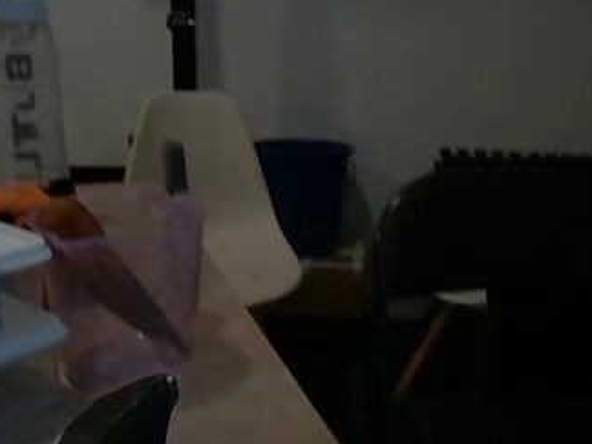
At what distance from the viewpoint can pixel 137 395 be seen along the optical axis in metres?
0.10

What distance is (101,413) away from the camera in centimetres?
9.2

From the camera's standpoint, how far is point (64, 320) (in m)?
0.43

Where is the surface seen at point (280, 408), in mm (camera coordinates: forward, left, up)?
(431, 9, -109)

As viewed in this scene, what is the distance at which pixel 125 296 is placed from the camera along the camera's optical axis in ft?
1.40

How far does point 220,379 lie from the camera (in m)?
0.47

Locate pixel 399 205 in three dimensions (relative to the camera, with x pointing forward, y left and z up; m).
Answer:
(0.981, -0.136, 0.021)

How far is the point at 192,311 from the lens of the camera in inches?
18.43

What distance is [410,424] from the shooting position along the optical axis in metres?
0.99

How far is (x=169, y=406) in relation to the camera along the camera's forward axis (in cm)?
10.9

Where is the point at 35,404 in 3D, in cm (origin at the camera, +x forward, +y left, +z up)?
(42.9, 14.9, -10.5)

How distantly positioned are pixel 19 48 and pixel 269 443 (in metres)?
0.44

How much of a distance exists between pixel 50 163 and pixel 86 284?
1.074ft

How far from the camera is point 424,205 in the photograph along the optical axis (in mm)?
982
